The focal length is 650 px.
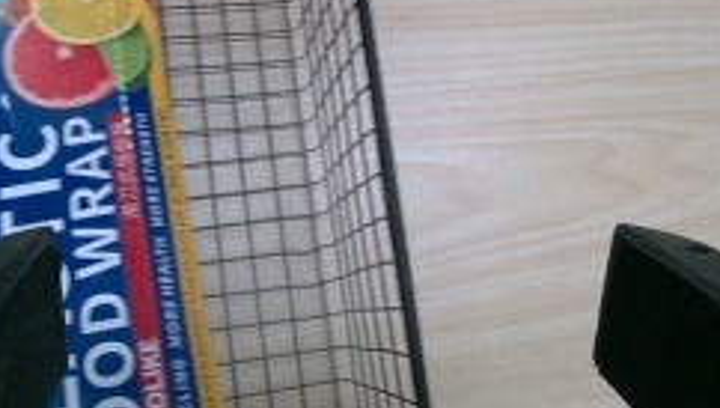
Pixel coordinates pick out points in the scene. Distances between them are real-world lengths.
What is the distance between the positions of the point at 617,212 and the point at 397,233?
157mm

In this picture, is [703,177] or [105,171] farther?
[703,177]

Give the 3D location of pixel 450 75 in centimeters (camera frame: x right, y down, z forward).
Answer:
(3.8, -5.5, 28.6)

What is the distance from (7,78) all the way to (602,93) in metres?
0.25

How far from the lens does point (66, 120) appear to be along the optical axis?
0.14 metres

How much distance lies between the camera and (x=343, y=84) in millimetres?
271

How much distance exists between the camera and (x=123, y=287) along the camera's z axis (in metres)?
0.13

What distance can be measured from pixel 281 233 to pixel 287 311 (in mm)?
30

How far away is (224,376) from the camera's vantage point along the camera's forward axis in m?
0.23

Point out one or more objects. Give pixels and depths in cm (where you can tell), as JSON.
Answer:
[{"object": "long cardboard food-wrap box", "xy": [84, 263], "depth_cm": 13.0}, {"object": "black wire-mesh basket", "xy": [337, 230]}]

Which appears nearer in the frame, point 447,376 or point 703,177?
point 447,376

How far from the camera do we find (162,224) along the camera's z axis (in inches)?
5.45

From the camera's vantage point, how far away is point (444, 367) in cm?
26.2

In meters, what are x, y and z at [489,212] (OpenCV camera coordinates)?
(0.053, 0.004, 0.280)

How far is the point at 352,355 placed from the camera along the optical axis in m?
0.25

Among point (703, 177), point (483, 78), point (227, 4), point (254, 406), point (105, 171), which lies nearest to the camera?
point (105, 171)

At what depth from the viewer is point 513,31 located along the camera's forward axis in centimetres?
29.9

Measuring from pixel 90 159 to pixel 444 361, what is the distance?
0.557 ft
